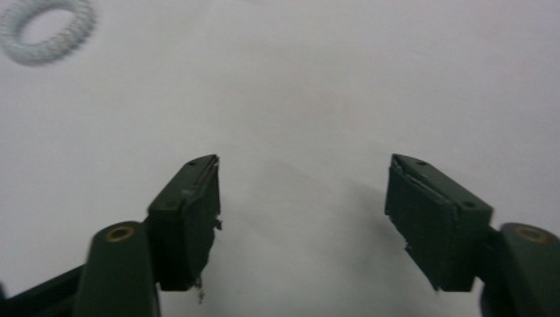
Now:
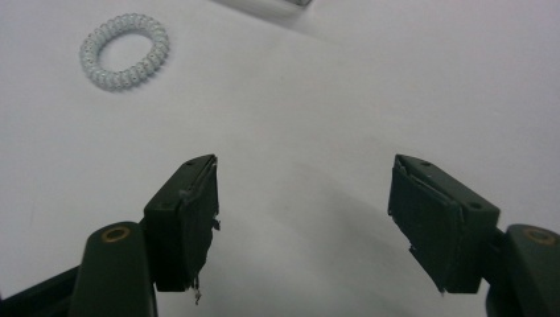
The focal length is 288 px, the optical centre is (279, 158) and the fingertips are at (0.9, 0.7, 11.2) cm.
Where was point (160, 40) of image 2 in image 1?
[83, 11]
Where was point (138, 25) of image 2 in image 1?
[61, 0]
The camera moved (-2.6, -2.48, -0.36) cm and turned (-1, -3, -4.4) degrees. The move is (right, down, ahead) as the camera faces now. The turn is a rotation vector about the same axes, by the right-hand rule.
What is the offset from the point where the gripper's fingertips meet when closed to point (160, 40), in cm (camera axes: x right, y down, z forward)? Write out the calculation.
Same point in image 1: (83, 11)
Lens distortion: small
With the camera's turn undone = (83, 11) rotated by (1, 3, 4.4) degrees = (114, -4)
Shift in x = 114 - 160 = -46 px
Pixels from centre = 114 - 279 = -165 px
Depth = (focal length * move right - pixels from centre * move ahead) / shift = (288 * (-2.6) - (-165) * (-0.36)) / (-46) = (-748.8 - 59.4) / (-46) = -808.2 / (-46) = 17.6 cm
Right of the camera = (x - centre x) * depth / focal length = (160 - 279) * 17.6 / 288 = -7.3 cm
Down from the camera = (y - centre y) * depth / focal length = (40 - 158) * 17.6 / 288 = -7.2 cm
Offset = (right, down, depth) - fingertips = (-7.3, -7.2, 17.6) - (0.9, 0.7, 11.2) = (-8.2, -7.9, 6.4) cm
Would the fingertips close on that exact spot? no
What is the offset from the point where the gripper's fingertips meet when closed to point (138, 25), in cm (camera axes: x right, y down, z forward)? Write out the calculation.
Same point in image 1: (61, 0)
Lens distortion: small
With the camera's turn undone = (61, 0) rotated by (1, 3, 4.4) degrees = (94, -16)
Shift in x = 94 - 138 = -44 px
Pixels from centre = 94 - 279 = -185 px
Depth = (focal length * move right - pixels from centre * move ahead) / shift = (288 * (-2.6) - (-185) * (-0.36)) / (-44) = (-748.8 - 66.6) / (-44) = -815.4 / (-44) = 18.5 cm
Right of the camera ≈ -9.2 cm
Down from the camera ≈ -8.6 cm
Offset = (right, down, depth) - fingertips = (-9.2, -8.6, 18.5) - (0.9, 0.7, 11.2) = (-10.1, -9.3, 7.3) cm
Would the fingertips close on that exact spot? no
